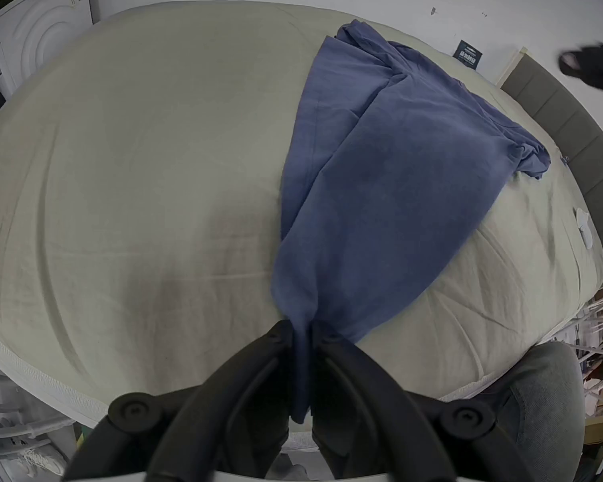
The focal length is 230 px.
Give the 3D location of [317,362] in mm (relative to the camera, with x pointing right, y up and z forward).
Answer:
(6, -48, 82)

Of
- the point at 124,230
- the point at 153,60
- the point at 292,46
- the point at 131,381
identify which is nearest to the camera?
the point at 131,381

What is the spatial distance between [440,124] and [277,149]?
0.203 meters

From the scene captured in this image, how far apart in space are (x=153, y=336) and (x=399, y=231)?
6.82 inches

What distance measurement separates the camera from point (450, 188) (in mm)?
178

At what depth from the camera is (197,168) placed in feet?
0.497

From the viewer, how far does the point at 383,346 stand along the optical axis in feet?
0.413

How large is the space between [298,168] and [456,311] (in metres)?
0.165

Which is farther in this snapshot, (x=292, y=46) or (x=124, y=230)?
(x=292, y=46)

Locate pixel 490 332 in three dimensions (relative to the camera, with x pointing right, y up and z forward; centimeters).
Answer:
(16.2, -8.2, 14.1)

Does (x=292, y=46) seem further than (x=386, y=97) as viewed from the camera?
Yes

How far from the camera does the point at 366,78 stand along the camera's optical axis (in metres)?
0.242

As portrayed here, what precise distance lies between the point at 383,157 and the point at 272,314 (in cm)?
15.0

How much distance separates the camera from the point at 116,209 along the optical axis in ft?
0.416

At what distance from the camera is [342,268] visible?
13.6cm

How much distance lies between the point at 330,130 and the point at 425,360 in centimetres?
19.8

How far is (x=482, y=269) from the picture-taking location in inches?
6.44

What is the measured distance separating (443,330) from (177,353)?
0.173 metres

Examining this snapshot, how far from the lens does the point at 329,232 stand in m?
0.141

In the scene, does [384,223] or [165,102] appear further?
[165,102]

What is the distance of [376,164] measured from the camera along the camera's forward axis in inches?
6.73

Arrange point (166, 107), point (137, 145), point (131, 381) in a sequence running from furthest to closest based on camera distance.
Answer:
point (166, 107)
point (137, 145)
point (131, 381)

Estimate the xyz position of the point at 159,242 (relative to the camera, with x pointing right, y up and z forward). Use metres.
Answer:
(-0.089, -0.002, 0.125)
